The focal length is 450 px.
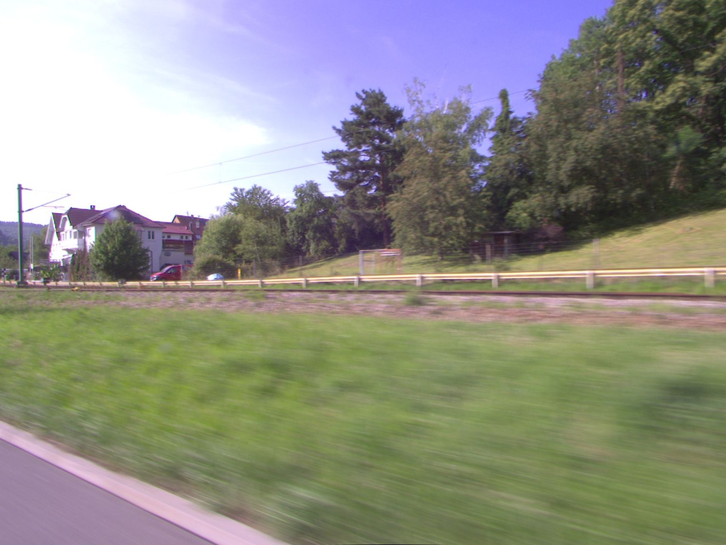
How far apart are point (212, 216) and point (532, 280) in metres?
43.1

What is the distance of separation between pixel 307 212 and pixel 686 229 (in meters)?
37.3

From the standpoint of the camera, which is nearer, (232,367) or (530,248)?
(232,367)

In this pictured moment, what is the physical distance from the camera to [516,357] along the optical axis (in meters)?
5.22

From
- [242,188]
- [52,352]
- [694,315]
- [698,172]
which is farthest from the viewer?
[242,188]

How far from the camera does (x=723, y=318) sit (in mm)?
8292

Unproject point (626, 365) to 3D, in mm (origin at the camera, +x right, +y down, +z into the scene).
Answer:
(3052, 1030, 4967)

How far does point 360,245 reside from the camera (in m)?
56.4

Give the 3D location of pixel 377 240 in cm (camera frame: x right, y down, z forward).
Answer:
(185, -381, 5582)

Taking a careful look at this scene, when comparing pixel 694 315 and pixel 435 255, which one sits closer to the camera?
pixel 694 315

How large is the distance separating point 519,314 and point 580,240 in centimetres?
2938

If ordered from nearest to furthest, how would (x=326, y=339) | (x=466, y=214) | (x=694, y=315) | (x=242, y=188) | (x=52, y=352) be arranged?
1. (x=326, y=339)
2. (x=52, y=352)
3. (x=694, y=315)
4. (x=466, y=214)
5. (x=242, y=188)

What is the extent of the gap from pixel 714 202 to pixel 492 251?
18536mm

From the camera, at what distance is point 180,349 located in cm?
653

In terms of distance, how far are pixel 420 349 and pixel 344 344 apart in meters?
1.19

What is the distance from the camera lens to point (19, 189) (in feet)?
115

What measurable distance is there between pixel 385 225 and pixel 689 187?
2960cm

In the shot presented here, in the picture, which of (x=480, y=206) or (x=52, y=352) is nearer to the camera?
(x=52, y=352)

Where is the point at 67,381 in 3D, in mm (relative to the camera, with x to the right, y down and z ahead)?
(-3232, 1148, 5061)

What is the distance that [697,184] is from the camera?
36.2 metres

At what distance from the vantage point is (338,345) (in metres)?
6.77

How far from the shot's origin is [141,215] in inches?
3025

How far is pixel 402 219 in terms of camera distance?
3830cm
